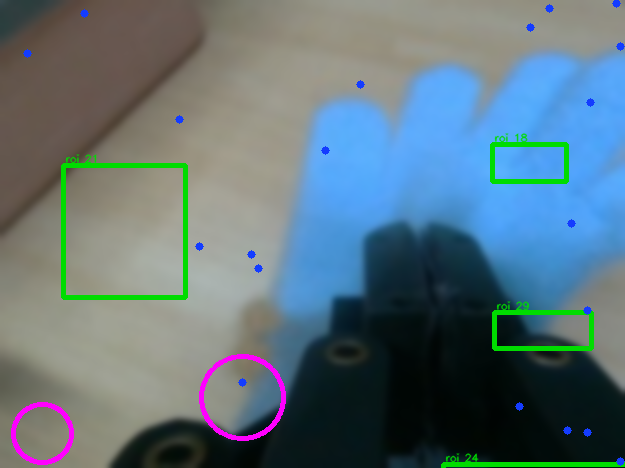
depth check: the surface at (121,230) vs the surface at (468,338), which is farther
Looks like the surface at (121,230).
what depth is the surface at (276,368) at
Depth: 206 millimetres.
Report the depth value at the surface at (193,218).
That's 257 millimetres.
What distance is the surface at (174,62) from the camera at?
Looks like 327 millimetres.
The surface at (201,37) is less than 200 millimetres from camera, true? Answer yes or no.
no
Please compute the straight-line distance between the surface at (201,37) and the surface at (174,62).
Around 27 millimetres, point to point.
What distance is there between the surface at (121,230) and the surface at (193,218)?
Best guess: 35 millimetres.
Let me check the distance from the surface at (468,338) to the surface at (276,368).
Estimated: 140 millimetres.
